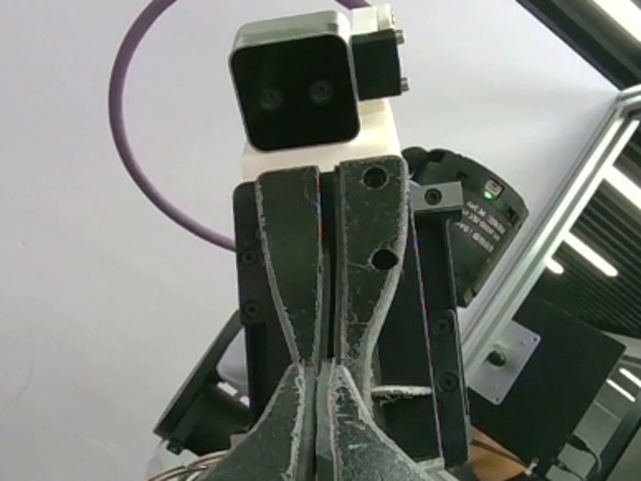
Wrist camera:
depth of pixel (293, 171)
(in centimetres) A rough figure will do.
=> roughly 24 cm
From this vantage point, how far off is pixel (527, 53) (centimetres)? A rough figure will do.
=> roughly 89 cm
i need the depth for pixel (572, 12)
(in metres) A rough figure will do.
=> roughly 2.53 m
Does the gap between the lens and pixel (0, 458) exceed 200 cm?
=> no
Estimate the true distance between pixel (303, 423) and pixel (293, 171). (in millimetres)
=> roughly 141 mm
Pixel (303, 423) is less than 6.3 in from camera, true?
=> yes
